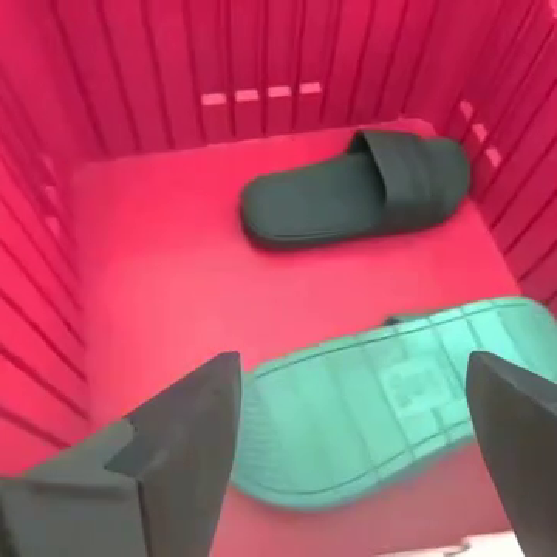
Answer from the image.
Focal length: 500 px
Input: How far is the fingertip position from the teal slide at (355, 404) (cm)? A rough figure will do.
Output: 22
